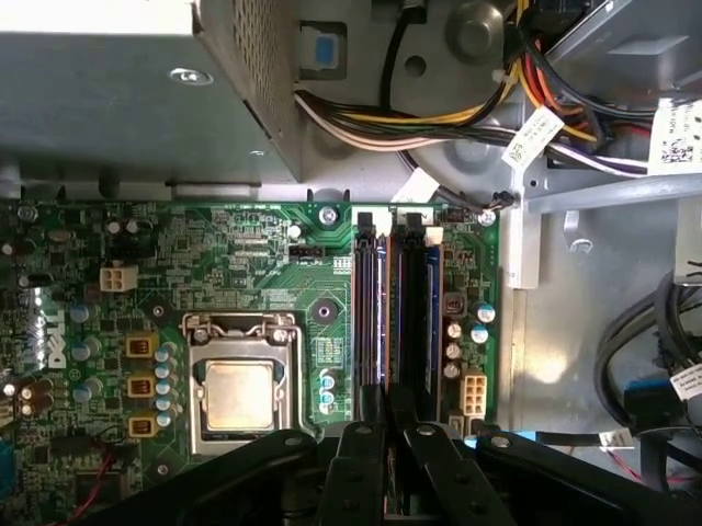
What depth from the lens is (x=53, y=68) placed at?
0.063m

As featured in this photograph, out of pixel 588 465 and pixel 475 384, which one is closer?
pixel 588 465

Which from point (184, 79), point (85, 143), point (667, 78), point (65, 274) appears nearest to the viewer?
point (184, 79)

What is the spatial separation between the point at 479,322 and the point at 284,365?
9.1cm

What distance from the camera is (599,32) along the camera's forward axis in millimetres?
130

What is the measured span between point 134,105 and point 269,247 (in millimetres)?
118

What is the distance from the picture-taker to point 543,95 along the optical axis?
0.540 feet

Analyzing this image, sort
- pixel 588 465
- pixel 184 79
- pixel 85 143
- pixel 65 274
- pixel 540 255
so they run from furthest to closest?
pixel 540 255
pixel 65 274
pixel 85 143
pixel 588 465
pixel 184 79

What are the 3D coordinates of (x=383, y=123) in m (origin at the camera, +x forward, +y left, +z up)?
(0.193, -0.014, 0.064)

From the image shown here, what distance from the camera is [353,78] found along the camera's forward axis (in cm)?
20.1

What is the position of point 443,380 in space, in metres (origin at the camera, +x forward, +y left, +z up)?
(0.194, -0.041, -0.051)

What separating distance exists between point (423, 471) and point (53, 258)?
186 mm

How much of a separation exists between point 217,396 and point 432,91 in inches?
6.80

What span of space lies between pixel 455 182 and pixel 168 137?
5.45 inches

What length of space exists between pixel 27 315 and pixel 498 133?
0.228 metres

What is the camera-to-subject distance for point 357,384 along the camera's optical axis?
0.187 meters

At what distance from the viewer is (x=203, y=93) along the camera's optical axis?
0.074 metres

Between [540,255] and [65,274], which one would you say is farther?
[540,255]

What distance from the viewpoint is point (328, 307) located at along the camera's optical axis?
0.199m

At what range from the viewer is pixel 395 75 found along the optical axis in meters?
0.203

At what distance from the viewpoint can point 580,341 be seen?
0.224 metres

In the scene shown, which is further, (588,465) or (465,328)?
(465,328)

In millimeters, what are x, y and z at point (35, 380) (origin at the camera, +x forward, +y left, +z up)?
(196, 145, -52)
